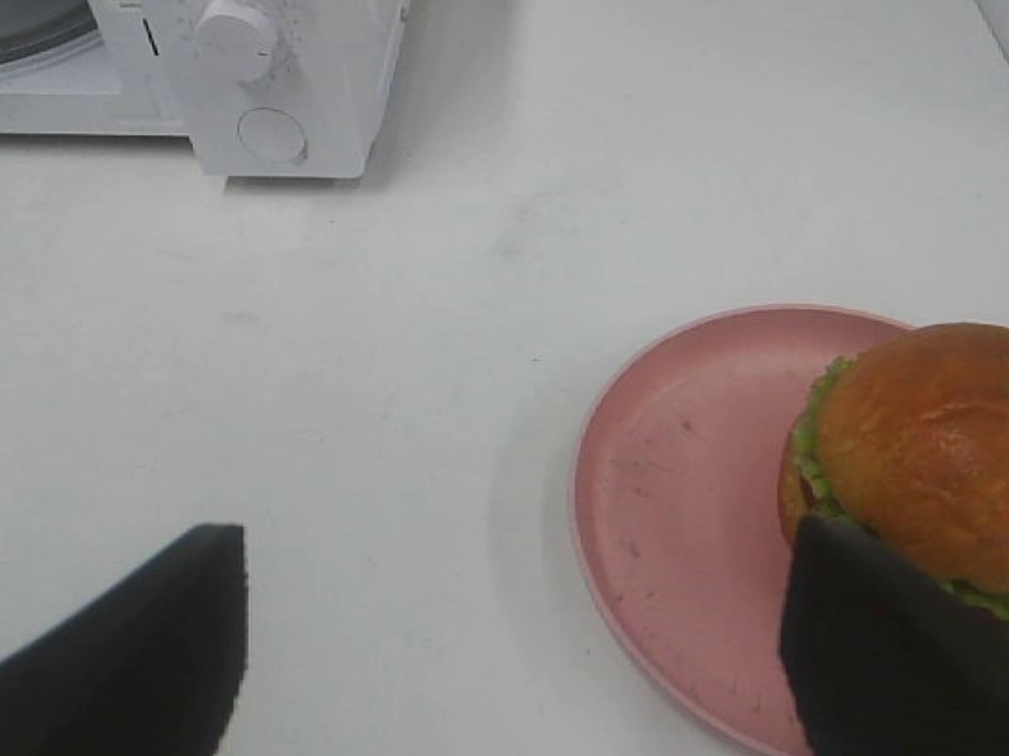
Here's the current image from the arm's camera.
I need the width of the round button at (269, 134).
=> 4 centimetres.
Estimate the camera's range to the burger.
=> 30 centimetres.
